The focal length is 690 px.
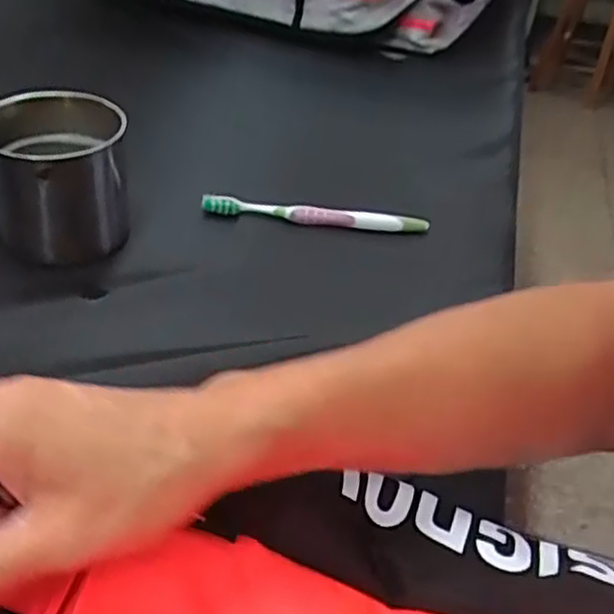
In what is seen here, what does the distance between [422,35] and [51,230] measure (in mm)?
641

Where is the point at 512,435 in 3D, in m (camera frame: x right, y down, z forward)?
(0.098, 0.061, 0.336)

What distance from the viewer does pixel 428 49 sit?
961mm

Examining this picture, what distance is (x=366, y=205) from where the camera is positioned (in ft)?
4.149

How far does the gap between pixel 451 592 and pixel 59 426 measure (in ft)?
0.619

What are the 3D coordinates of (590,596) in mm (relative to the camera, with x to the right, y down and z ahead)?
(121, 125, 303)

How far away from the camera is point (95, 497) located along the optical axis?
227mm

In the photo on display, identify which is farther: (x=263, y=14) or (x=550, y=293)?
(x=263, y=14)

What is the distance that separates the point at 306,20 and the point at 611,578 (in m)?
0.795

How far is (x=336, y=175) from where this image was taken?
121.0 centimetres

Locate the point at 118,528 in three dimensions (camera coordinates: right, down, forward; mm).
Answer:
(-64, 75, 230)

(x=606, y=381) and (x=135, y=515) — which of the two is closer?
(x=135, y=515)

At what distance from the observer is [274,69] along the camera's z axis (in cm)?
97.6

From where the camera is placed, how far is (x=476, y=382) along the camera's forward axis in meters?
0.313

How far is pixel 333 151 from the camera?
1.140m

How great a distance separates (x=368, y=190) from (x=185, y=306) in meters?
0.776

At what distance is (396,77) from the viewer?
957mm

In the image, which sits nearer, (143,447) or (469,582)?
(143,447)

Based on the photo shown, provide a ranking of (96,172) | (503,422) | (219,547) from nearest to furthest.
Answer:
(219,547) → (503,422) → (96,172)

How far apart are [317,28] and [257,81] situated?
12.4 centimetres

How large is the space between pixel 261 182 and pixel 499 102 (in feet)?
1.451

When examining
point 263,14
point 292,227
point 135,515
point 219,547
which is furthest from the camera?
point 263,14

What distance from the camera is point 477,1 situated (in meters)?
1.099
